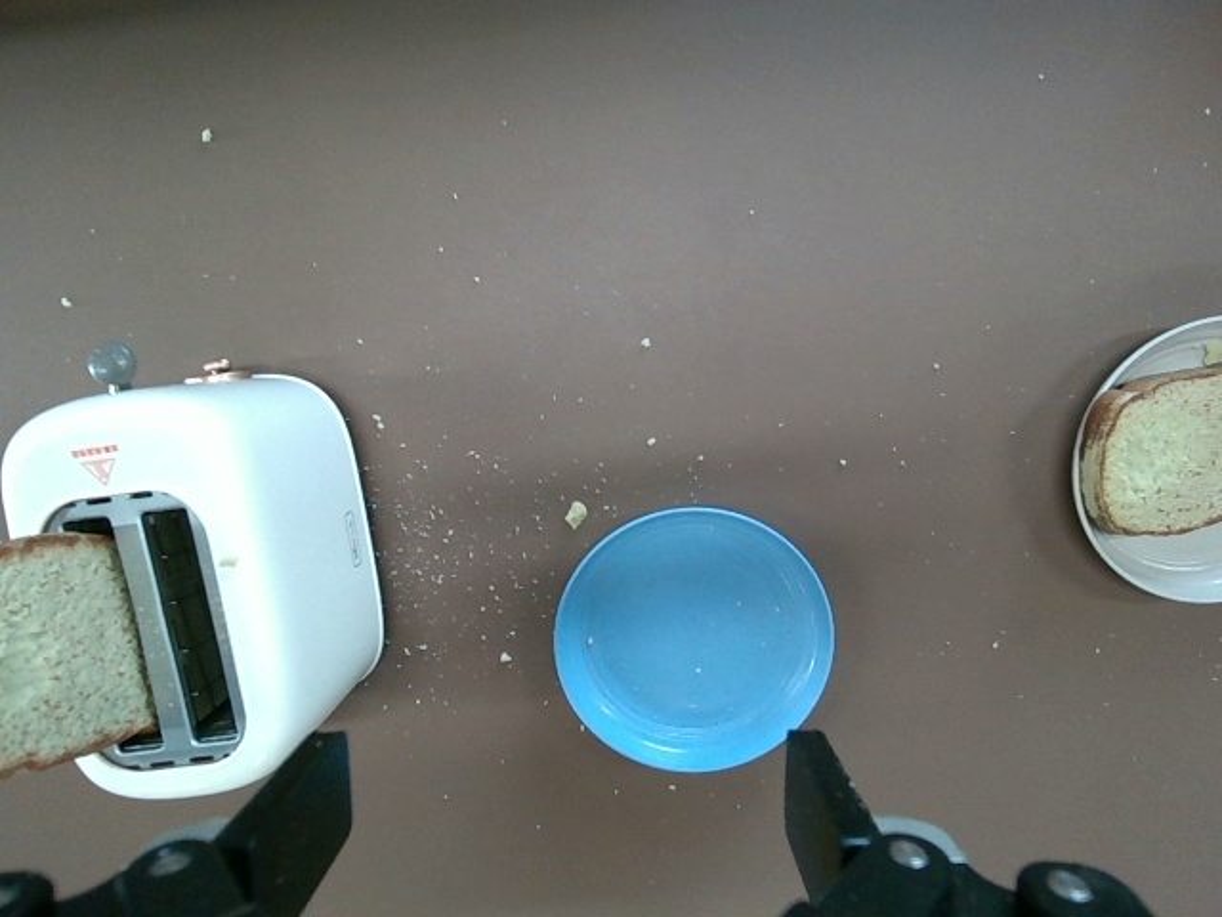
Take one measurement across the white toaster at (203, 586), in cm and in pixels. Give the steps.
Physical size ~ 21.7 cm
Edges: (157, 387), (249, 784)
Size in pixels = sqrt((249 - 157)**2 + (784 - 387)**2) = 408 px
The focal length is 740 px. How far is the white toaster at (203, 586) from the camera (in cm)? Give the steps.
Distance = focal length * physical size / size in pixels = 740 * 21.7 / 408 = 39.4 cm
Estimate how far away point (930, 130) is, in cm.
49.1
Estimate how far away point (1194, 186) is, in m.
0.493
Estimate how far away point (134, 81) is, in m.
0.495
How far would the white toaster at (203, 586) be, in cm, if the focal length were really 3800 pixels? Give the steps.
Distance = focal length * physical size / size in pixels = 3800 * 21.7 / 408 = 202.1 cm
